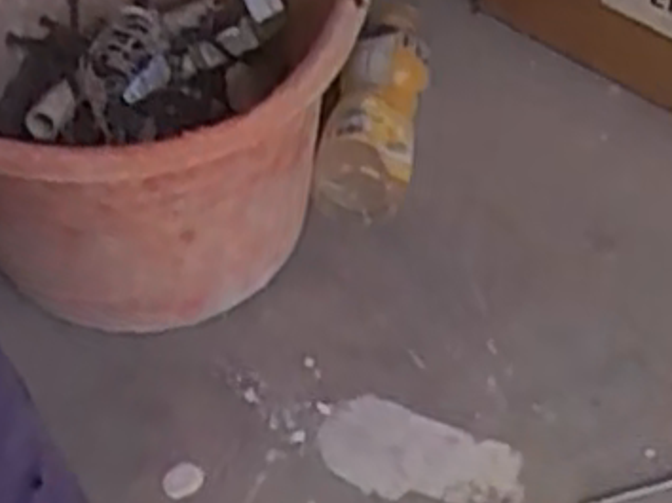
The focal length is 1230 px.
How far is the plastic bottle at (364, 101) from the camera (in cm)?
81.0
